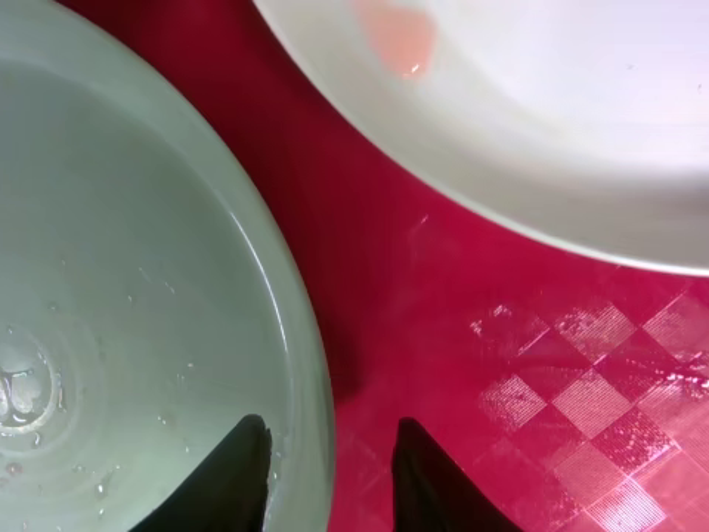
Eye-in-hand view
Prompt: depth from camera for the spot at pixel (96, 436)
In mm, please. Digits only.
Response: 123

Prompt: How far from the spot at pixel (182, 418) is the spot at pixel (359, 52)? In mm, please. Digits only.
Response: 94

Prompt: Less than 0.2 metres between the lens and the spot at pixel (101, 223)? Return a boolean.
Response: True

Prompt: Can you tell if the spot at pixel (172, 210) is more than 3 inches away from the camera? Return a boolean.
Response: True

